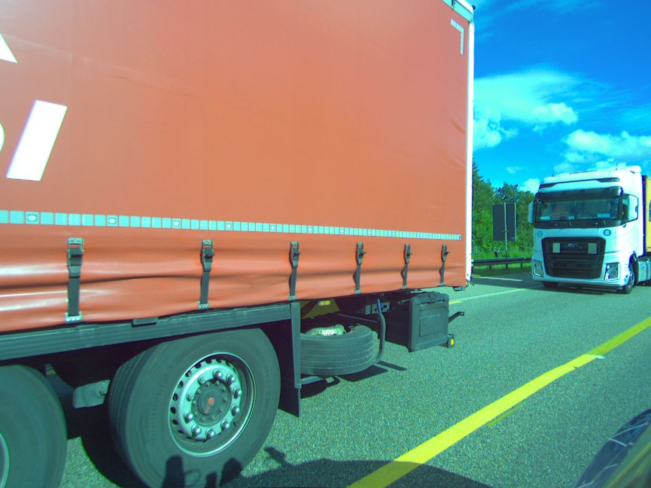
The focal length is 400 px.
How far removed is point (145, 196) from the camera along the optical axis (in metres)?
2.30

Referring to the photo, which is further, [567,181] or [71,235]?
[567,181]

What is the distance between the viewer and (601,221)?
12691mm

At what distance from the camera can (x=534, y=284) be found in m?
15.0

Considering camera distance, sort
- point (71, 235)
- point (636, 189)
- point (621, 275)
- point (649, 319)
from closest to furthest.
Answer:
point (71, 235)
point (649, 319)
point (621, 275)
point (636, 189)

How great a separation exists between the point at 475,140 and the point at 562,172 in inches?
502

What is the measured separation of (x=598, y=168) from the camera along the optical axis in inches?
530

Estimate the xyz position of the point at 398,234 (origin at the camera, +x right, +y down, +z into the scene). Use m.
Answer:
(0.63, -0.08, 3.55)

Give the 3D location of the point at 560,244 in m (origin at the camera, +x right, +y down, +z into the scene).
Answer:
(7.44, 0.02, 13.40)

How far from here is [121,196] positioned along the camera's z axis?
226cm

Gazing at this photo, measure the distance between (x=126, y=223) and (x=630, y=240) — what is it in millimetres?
14699

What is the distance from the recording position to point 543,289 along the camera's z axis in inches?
534

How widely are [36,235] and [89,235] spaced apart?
0.25m

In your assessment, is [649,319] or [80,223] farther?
[649,319]

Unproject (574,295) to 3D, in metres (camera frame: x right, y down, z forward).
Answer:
(7.10, 1.40, 12.15)

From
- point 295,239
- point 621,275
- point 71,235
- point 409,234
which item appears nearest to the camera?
point 71,235

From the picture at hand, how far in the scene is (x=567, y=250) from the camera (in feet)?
44.0

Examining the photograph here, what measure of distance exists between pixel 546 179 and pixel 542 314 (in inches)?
278

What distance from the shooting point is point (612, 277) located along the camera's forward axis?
12.6 metres

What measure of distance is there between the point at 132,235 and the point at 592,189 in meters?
14.3

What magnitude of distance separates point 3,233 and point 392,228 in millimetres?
2560

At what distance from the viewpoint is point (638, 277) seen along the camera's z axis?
1378 cm
